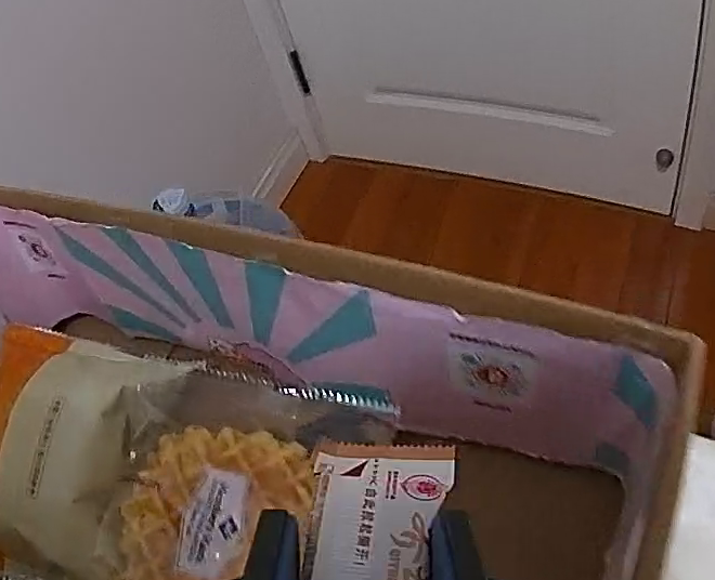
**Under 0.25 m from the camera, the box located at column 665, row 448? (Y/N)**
Y

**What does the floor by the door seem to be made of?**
The floor seems to be made of wood.

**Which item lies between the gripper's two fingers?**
A small white and brown wrapped packet with printed writing is between the fingers.

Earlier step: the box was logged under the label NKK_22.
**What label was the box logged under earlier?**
NKK_22

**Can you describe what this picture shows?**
A gripper is at a wrapped snack packet in an open cardboard box with a pink and teal lining, beside a packaged waffle-like snack, with a white door in the background.

